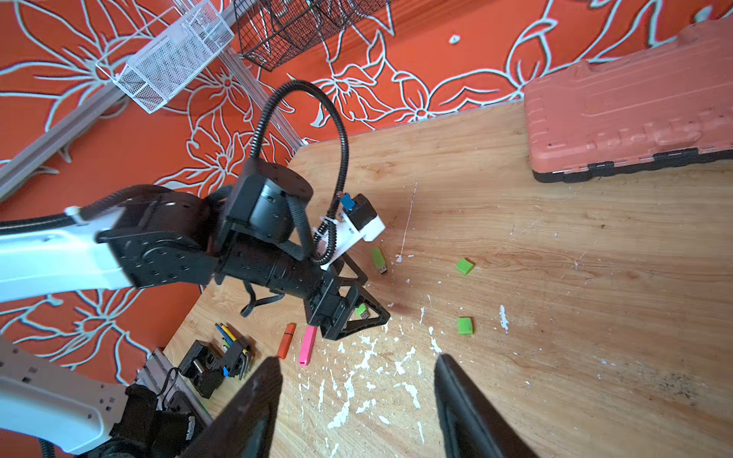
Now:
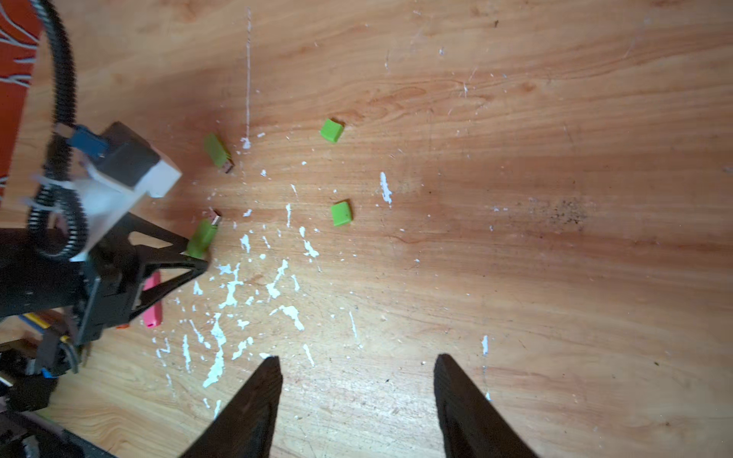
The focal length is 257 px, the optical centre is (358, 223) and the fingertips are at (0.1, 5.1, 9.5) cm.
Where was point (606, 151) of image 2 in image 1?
[715, 343]
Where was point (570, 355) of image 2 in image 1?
out of view
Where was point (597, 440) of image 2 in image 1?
out of view
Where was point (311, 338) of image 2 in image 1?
[425, 418]
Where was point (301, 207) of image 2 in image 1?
[432, 312]
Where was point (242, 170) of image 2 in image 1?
[393, 275]
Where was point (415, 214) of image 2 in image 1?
[528, 344]
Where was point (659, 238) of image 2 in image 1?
out of view
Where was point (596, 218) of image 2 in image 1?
[709, 399]
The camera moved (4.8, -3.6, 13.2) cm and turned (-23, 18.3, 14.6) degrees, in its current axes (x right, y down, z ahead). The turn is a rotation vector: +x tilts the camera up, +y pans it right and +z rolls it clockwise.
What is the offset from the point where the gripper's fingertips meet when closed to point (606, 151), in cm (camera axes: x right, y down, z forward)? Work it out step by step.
In image 1: (715, 343)
Lens distortion: small
Corrected for the turn = (715, 343) rotated by (23, -18.3, -14.6) degrees = (541, 160)
Shift in x = 541 - 606 = -65 px
Pixels from centre = 541 - 358 = 183 px
Depth = (focal length * move right - pixels from centre * move ahead) / shift = (257 * 4.8 - 183 * 13.2) / (-65) = (1233.6 - 2415.6) / (-65) = -1182 / (-65) = 18.2 cm
Right of the camera ~ 17.6 cm
Down from the camera ~ -4.8 cm
From the fingertips = (right, down, depth) - fingertips = (17.6, -4.8, 18.2) - (0.1, 5.1, 9.5) = (17.5, -9.9, 8.7) cm
Between the fingers? no
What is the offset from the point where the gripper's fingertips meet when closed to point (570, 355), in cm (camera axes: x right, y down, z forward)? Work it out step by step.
In image 1: out of view, so can't triangulate
Depth ~ 17.3 cm
Right of the camera ~ 14.3 cm
Down from the camera ~ 8.3 cm
From the fingertips = (right, down, depth) - fingertips = (14.3, 8.3, 17.3) - (0.1, 5.1, 9.5) = (14.2, 3.2, 7.8) cm
Between the fingers? no
